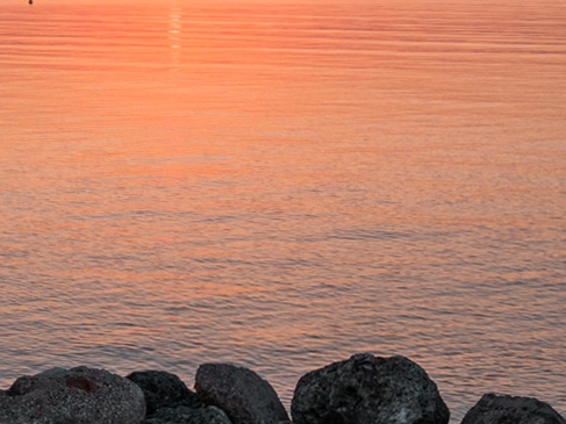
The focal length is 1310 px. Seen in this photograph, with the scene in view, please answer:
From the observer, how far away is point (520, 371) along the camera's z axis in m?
13.4

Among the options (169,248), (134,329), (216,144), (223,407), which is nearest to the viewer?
(223,407)

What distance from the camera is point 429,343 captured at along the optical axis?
14276 millimetres

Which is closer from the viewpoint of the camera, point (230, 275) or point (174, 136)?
point (230, 275)

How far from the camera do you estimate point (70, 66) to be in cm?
5211

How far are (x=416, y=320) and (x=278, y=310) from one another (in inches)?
62.5

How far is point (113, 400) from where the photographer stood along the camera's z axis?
9421 mm

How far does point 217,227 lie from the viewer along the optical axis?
19.8 m

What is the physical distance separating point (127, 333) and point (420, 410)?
548 cm

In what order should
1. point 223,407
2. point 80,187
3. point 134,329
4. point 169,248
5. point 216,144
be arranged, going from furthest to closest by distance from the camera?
point 216,144 → point 80,187 → point 169,248 → point 134,329 → point 223,407

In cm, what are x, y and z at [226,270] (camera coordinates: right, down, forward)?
(-76, 76, 1726)

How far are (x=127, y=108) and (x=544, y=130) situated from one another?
38.6ft

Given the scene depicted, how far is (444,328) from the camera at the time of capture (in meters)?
14.8

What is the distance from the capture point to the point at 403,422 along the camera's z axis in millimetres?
9656

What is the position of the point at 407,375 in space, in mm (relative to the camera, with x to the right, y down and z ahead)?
(910, 1207, 9864)

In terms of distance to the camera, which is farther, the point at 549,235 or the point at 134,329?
the point at 549,235

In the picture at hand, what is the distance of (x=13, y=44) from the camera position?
67269 mm

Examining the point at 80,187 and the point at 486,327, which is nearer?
the point at 486,327

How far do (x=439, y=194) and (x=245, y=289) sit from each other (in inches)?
282

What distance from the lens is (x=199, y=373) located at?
1037 cm

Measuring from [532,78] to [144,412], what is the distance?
1473 inches

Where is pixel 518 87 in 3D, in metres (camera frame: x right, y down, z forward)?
(7.41, -3.94, 41.85)

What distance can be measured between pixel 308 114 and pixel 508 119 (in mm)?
5219
